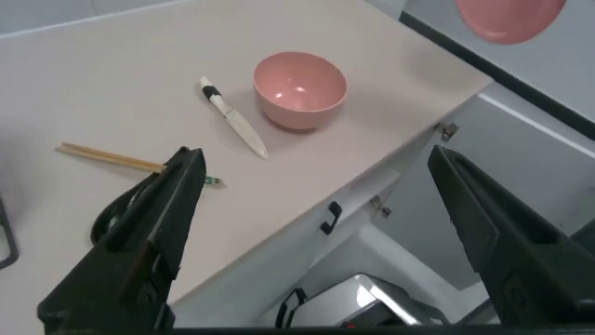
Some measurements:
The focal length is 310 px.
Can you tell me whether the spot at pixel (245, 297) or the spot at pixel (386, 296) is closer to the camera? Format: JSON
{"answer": "spot at pixel (245, 297)"}
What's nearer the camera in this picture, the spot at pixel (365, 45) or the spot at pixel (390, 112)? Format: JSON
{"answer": "spot at pixel (390, 112)"}
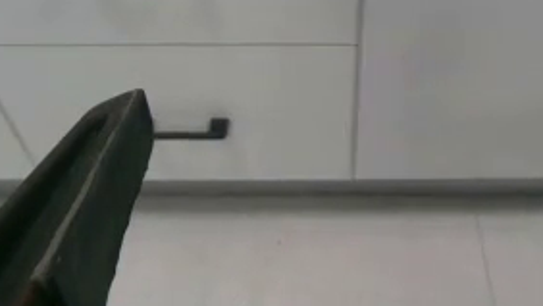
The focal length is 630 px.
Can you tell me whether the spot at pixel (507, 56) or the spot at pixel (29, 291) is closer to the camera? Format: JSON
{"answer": "spot at pixel (29, 291)"}
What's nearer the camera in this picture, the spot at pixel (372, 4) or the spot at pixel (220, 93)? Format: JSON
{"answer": "spot at pixel (372, 4)"}
